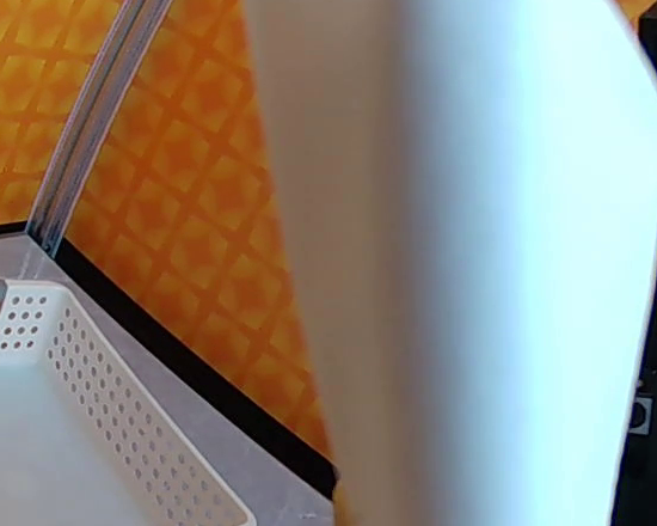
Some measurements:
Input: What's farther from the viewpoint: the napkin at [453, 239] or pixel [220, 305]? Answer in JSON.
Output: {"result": "pixel [220, 305]"}
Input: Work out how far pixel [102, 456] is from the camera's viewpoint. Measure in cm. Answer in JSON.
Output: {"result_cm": 63.4}
